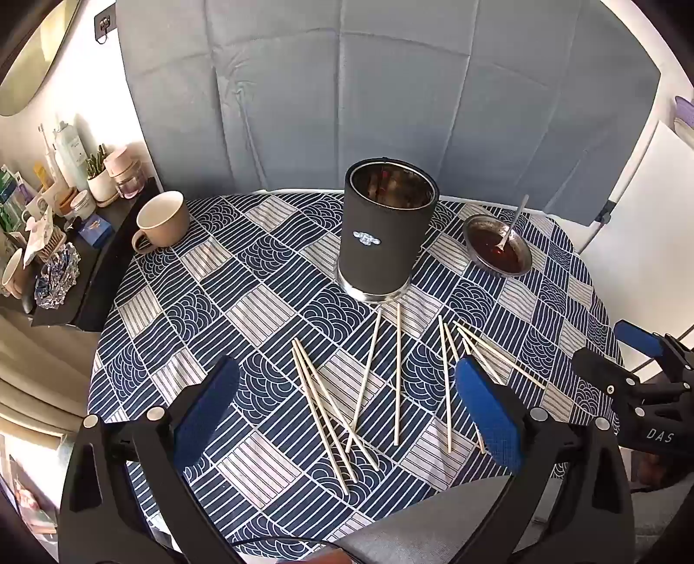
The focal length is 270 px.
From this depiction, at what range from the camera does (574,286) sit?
1.391ft

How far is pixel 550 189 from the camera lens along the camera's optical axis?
0.48 meters

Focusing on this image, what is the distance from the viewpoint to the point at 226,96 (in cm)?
32.4

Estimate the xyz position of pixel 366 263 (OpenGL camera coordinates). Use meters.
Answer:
(0.025, 0.023, -0.321)

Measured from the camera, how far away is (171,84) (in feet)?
0.92

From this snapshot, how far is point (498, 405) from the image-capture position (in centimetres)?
7.1

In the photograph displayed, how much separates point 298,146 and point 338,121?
0.09 m

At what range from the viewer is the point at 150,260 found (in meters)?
0.39

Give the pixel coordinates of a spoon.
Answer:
(514, 221)

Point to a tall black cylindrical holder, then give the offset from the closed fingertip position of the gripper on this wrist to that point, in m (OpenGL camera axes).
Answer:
(386, 243), offset (0.045, 0.077, -0.155)

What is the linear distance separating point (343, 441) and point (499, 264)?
37.3cm

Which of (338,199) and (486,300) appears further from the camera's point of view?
(338,199)

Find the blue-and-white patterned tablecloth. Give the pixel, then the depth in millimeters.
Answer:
(260, 278), 384 millimeters

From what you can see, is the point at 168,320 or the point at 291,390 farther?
the point at 168,320

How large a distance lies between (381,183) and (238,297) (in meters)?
0.25

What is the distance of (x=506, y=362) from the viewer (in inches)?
12.90

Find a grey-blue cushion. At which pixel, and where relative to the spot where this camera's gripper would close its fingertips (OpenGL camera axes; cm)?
(369,87), offset (3.7, 33.6, -20.1)

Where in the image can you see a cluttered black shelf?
(65, 243)

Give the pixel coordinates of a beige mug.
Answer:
(163, 221)

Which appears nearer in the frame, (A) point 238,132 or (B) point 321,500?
(B) point 321,500

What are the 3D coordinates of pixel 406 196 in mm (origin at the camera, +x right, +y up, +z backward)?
(79, 110, -326)

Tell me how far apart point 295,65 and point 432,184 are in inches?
10.75

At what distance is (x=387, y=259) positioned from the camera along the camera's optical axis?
307mm
